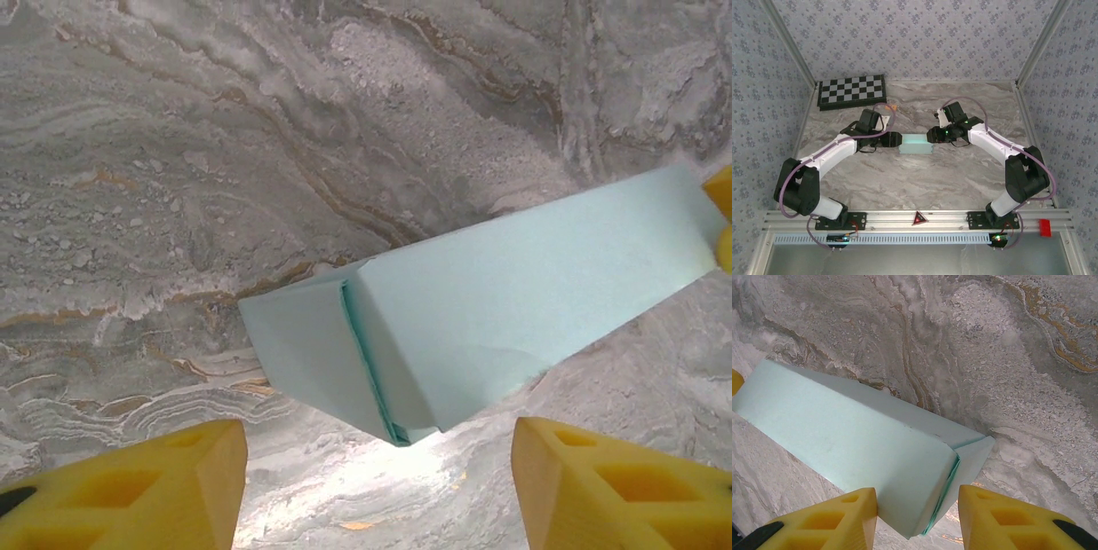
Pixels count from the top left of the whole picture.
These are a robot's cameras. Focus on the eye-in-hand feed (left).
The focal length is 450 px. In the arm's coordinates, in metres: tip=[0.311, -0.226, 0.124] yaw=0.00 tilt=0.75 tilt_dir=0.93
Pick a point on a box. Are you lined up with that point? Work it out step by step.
Box: pixel (516, 300)
Going straight down, the gripper lands at: (251, 390)
Offset right in the picture ≈ 0.035 m
Offset up in the picture ≈ 0.031 m
Picture right, in the arm's axes = (cos(yaw), sin(yaw)) = (cos(0.00), sin(0.00)) = (1.000, 0.000)
Picture up, in the arm's axes = (-sin(yaw), cos(yaw)) = (0.000, 1.000)
Move = offset right × picture right + offset up × picture up = 0.035 × (1.000, 0.000) + 0.031 × (0.000, 1.000) = (0.035, 0.031) m
Target = tip + move = (0.311, -0.226) + (0.035, 0.031) = (0.346, -0.195) m
Length of the move = √(0.035² + 0.031²) = 0.047 m
Lined up (within 0.02 m)? 0.047 ≥ 0.02, so no
